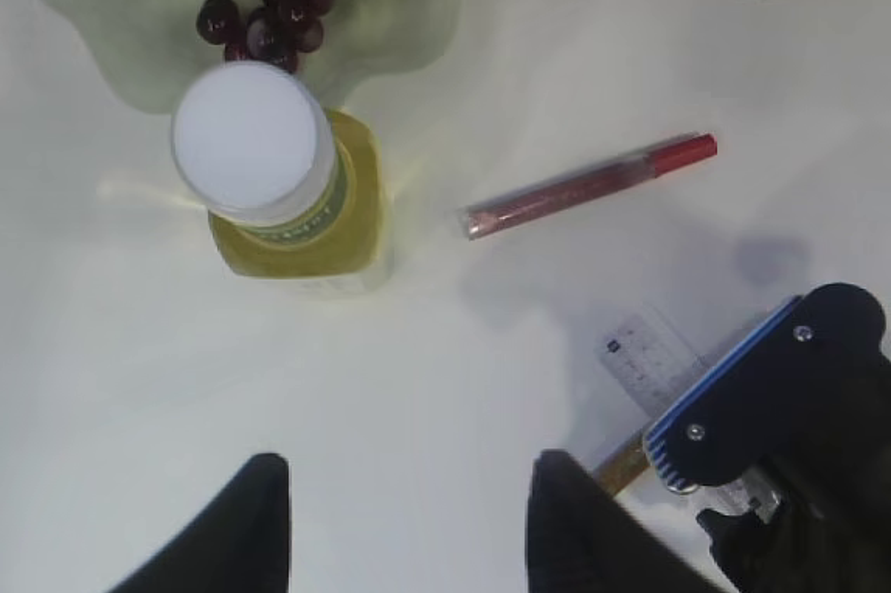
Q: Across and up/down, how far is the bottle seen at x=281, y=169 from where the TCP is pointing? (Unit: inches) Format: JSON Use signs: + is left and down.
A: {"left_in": 1.2, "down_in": -1.4}
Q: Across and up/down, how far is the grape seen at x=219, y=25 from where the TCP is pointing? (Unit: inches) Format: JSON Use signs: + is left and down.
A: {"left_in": 3.5, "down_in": -2.6}
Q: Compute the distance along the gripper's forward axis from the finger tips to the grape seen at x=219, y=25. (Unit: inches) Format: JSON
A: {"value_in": 11.5}
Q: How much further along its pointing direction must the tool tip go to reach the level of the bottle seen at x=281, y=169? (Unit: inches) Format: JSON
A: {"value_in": 3.6}
